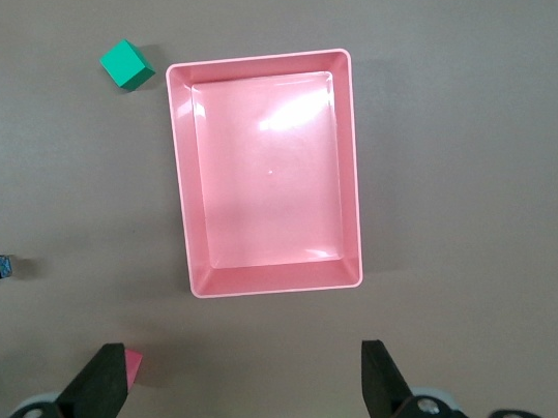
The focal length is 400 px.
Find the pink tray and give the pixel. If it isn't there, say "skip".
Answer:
column 186, row 180
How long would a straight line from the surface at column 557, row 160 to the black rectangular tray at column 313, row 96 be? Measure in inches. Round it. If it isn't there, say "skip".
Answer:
skip
